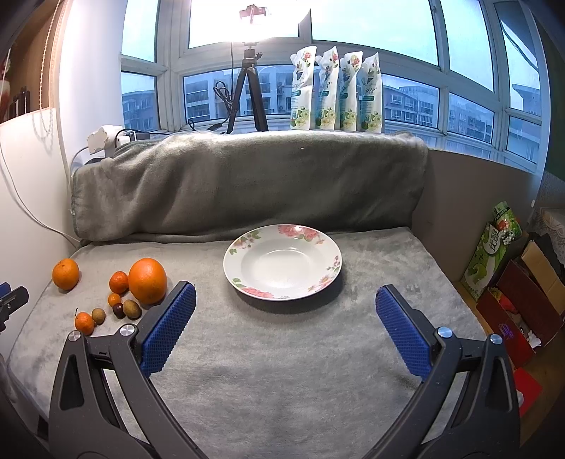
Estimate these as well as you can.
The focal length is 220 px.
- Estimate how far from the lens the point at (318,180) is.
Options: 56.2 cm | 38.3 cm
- 38.3 cm
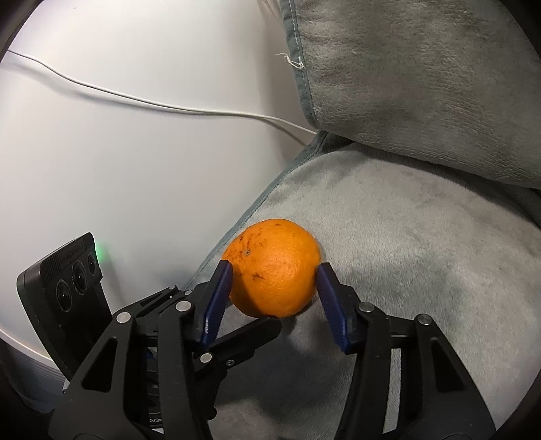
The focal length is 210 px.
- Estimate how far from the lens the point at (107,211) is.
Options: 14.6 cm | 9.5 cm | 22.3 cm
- 14.6 cm
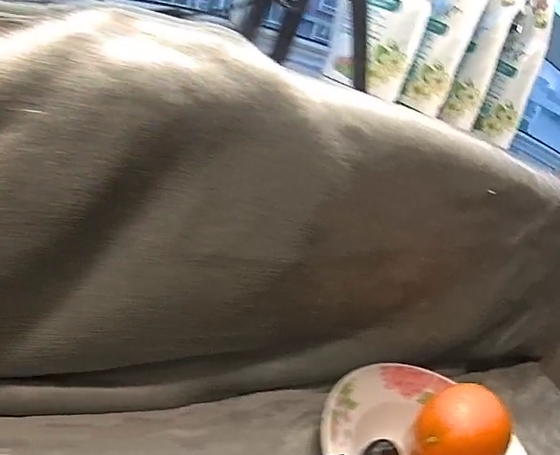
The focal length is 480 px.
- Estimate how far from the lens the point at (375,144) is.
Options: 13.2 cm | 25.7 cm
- 25.7 cm
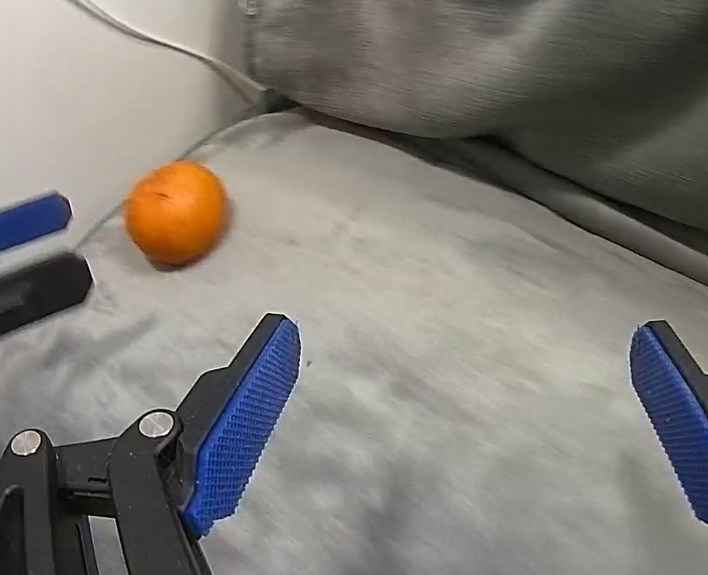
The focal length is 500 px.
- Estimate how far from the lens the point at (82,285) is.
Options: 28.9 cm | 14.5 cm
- 14.5 cm
